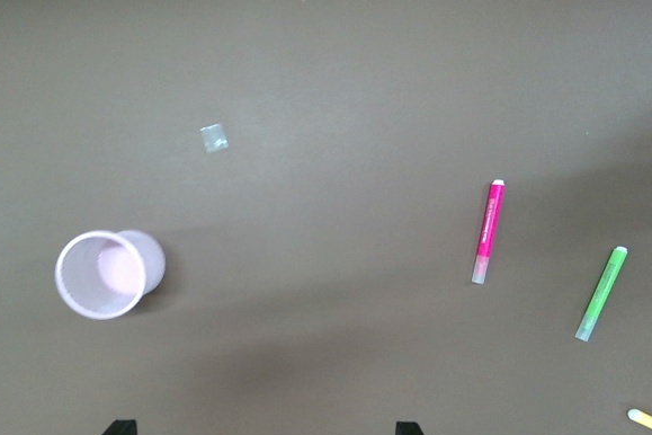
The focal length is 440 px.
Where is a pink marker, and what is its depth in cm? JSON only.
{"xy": [496, 198], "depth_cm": 53.8}
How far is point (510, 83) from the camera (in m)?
0.526
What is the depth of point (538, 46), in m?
0.521
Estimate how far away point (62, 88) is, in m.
0.501
